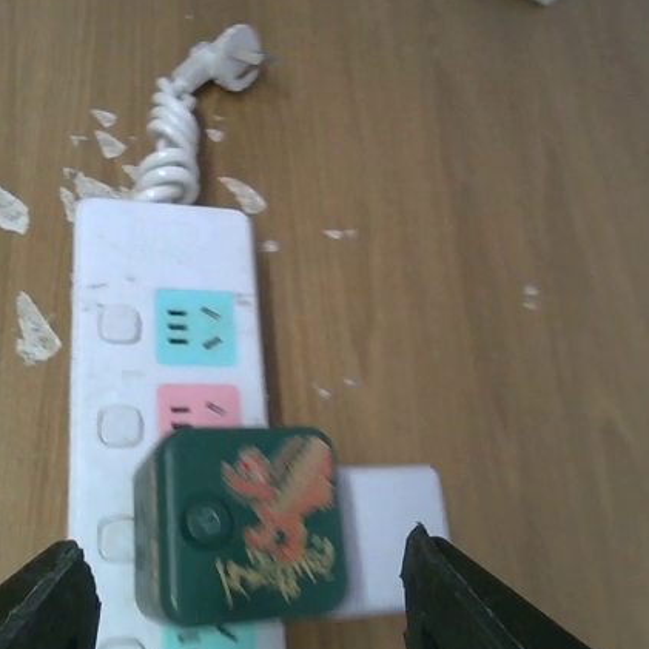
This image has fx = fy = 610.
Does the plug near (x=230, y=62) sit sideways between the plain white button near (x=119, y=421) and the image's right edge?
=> yes
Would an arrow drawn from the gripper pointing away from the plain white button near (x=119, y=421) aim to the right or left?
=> right
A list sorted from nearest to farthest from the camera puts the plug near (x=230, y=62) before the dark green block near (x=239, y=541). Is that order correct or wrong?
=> wrong
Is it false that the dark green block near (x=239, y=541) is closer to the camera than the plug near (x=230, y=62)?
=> no
